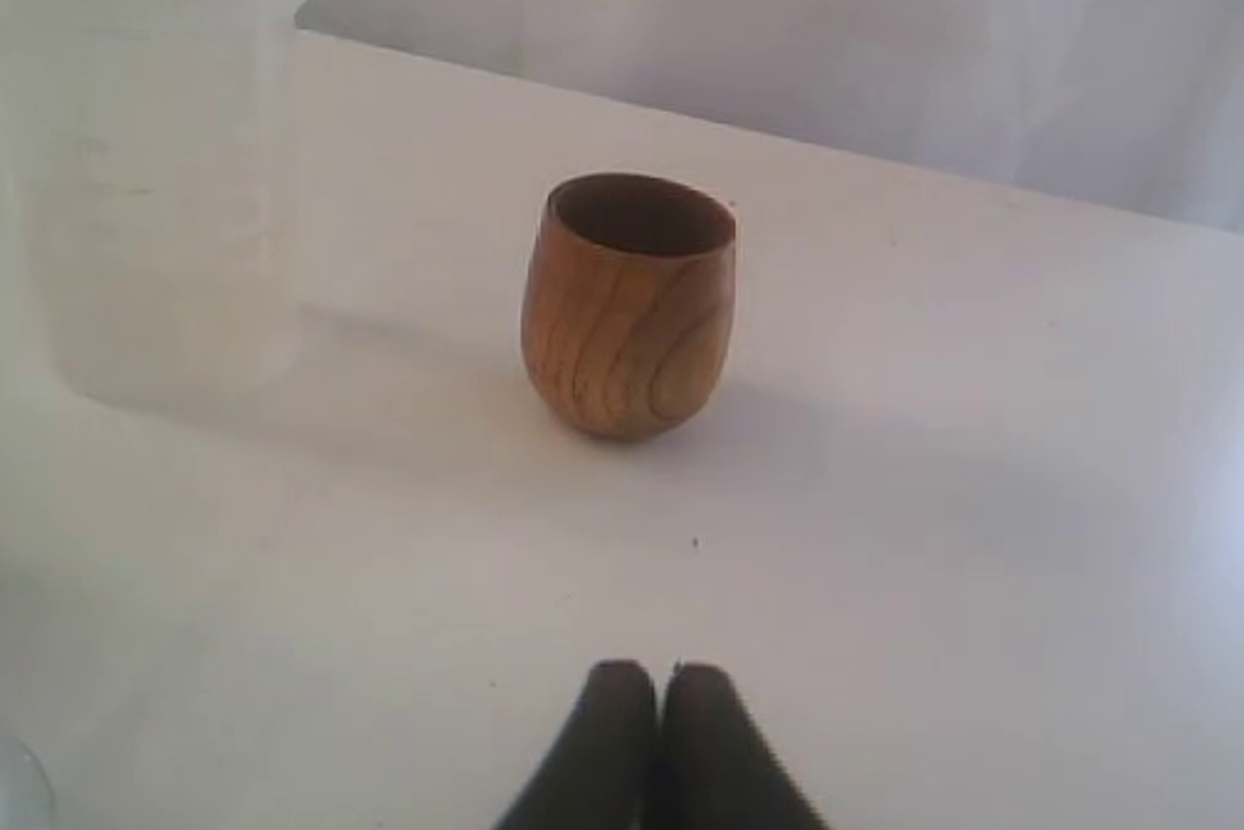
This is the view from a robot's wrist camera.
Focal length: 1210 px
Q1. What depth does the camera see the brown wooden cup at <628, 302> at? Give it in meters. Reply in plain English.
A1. In camera coordinates, the brown wooden cup at <628, 302> has a depth of 0.396 meters.

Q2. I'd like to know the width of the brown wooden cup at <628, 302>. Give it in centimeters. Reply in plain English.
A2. The real width of the brown wooden cup at <628, 302> is roughly 7.2 centimeters.

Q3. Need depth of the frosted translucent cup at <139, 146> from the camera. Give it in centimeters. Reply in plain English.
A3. The frosted translucent cup at <139, 146> appears at a camera distance of 36.7 centimeters.

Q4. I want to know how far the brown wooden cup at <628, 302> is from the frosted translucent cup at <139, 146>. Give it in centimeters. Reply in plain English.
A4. The brown wooden cup at <628, 302> and the frosted translucent cup at <139, 146> sit about 15.4 centimeters from each other.

